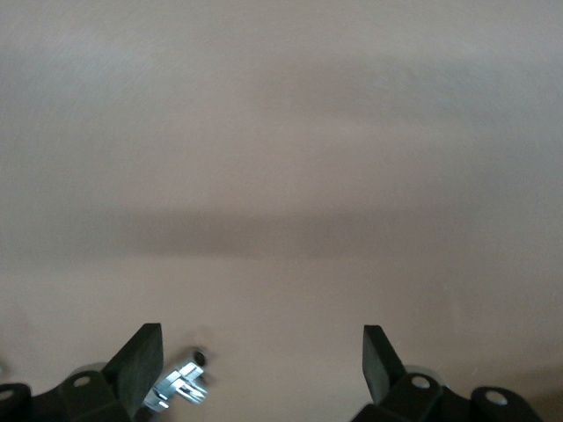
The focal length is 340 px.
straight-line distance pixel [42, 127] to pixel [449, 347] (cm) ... 36.2
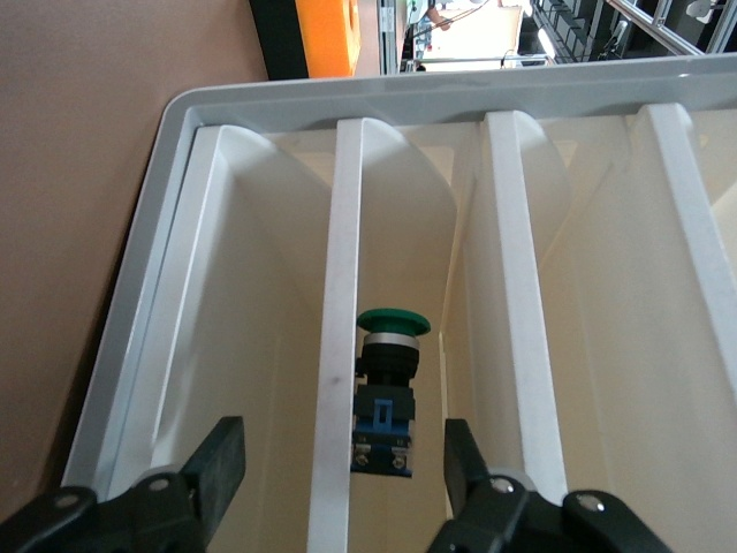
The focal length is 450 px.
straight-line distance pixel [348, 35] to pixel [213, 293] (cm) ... 23.4
